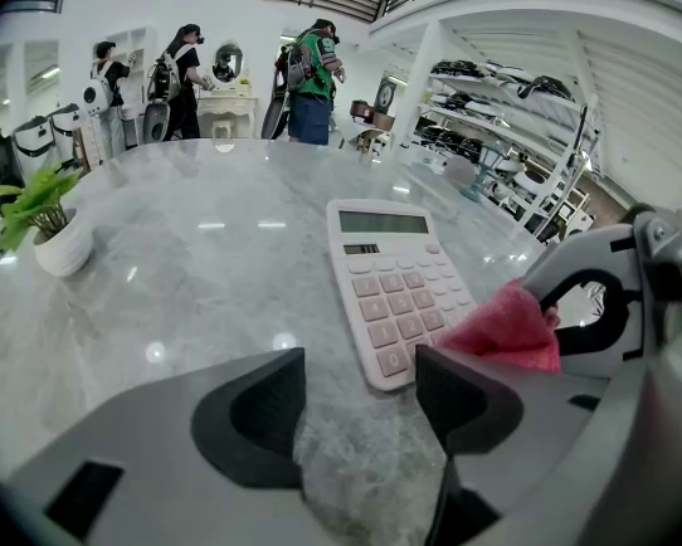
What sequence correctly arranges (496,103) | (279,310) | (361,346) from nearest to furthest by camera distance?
1. (361,346)
2. (279,310)
3. (496,103)

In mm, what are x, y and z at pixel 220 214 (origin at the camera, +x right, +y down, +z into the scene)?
(-132, -61, 185)

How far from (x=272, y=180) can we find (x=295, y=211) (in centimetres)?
9.6

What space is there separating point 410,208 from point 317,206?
11.6cm

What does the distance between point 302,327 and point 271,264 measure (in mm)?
62

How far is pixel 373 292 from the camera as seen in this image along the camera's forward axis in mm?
129

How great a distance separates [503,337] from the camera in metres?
0.081

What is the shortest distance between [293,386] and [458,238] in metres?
0.299

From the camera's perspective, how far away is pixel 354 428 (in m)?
0.089

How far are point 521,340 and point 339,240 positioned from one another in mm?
138

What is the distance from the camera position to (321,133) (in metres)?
1.499

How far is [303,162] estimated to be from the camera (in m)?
0.345

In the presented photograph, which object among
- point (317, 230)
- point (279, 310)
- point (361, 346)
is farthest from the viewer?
point (317, 230)

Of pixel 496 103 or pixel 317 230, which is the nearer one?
pixel 317 230

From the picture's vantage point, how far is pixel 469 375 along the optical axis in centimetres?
5.3

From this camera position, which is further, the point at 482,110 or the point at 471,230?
the point at 482,110

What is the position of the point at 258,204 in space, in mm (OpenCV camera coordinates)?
(-100, -81, 212)

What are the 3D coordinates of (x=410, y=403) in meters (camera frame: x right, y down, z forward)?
(0.041, 0.082, 0.101)

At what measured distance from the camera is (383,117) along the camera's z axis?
58.09 inches

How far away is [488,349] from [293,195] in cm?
26.2

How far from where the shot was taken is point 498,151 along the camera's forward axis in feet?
1.177

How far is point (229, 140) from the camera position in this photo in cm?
38.4
